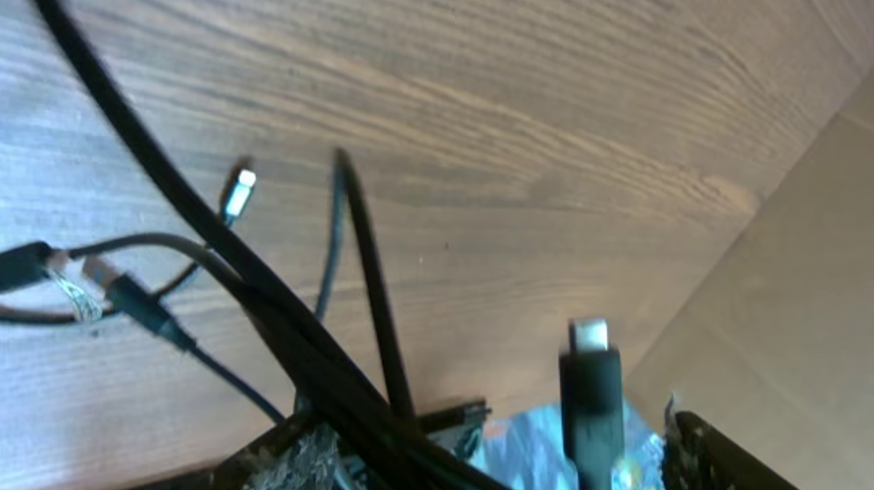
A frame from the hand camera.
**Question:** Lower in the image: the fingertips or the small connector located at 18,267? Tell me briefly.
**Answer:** In the image, the fingertips appear lower than the small connector located at 18,267.

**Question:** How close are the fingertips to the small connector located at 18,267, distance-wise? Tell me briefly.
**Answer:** Roughly 29.1 cm.

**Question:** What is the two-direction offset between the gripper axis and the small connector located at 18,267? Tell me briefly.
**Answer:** Shift 24.1 cm to the left and 5.0 cm down.

